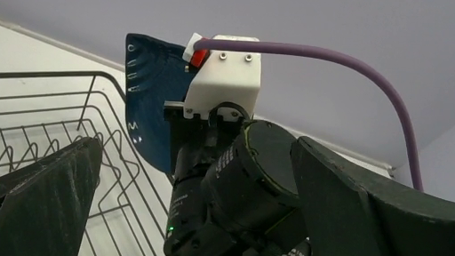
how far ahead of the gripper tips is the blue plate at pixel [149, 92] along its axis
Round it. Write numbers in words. Twenty-three centimetres.
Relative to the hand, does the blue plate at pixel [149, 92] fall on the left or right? Left.
